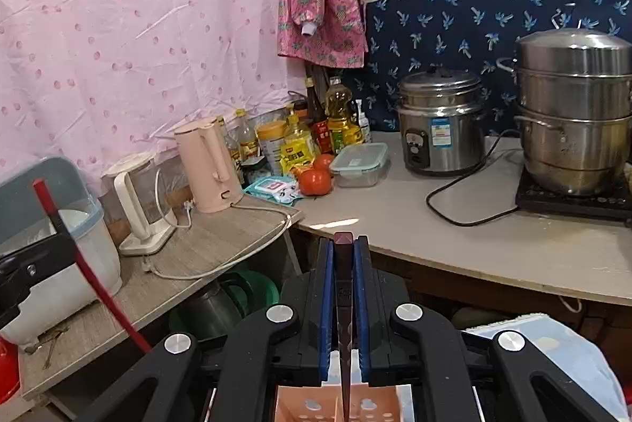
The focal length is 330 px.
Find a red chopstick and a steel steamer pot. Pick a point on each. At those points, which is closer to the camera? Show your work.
Red chopstick: pixel (83, 267), depth ≈ 13.3 cm
Steel steamer pot: pixel (441, 106), depth ≈ 79.6 cm
Depths: 13.3 < 79.6
Answer: red chopstick
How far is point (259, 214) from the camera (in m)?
0.818
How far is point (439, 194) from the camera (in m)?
0.793
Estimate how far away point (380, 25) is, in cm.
109.4
